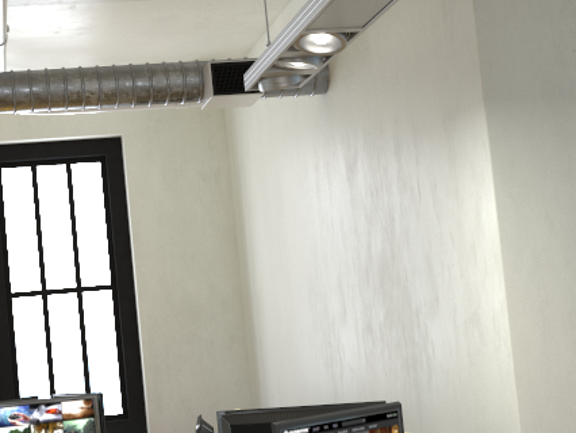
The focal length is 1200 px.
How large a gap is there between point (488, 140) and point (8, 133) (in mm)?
7466

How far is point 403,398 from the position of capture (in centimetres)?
827

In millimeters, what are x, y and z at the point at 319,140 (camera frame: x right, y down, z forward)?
(245, -615, 9822)

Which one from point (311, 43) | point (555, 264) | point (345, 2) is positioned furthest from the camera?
point (555, 264)

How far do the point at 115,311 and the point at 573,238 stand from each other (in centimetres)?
746

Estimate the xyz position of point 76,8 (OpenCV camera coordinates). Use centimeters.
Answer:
(-176, -172, 989)

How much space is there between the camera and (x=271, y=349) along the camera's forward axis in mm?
12065

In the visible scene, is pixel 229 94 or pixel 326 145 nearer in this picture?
pixel 229 94

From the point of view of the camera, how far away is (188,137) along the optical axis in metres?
13.3

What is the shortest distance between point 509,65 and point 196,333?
23.2 ft

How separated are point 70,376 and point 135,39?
34.6 ft

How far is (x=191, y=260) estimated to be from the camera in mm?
13174

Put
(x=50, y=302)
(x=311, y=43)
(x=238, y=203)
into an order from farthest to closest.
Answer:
(x=50, y=302) > (x=238, y=203) > (x=311, y=43)

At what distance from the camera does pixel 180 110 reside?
1335 centimetres

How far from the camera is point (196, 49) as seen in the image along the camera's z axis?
1173cm

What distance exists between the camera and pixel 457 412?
7327 mm

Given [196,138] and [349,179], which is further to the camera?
[196,138]

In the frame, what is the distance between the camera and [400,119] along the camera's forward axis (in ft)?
26.1

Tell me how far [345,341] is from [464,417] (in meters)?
2.37

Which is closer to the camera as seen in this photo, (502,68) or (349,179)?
(502,68)

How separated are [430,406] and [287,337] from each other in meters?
3.71

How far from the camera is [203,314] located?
1314cm

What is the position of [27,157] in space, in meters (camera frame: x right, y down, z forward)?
(-2.88, -0.65, 13.06)
